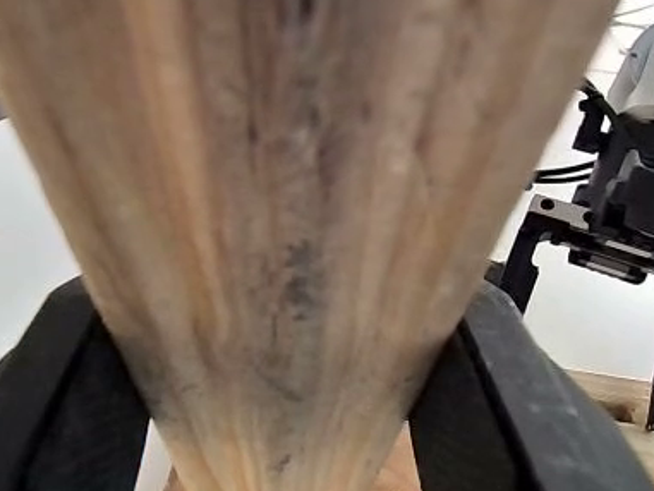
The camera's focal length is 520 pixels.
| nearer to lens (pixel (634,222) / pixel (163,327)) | pixel (163,327) |
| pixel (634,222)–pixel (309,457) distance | 0.22 m |
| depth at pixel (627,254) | 0.27 m |
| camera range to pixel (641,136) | 0.27 m |
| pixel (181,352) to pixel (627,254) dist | 0.26 m |
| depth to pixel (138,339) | 0.06 m |
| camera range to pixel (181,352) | 0.06 m |
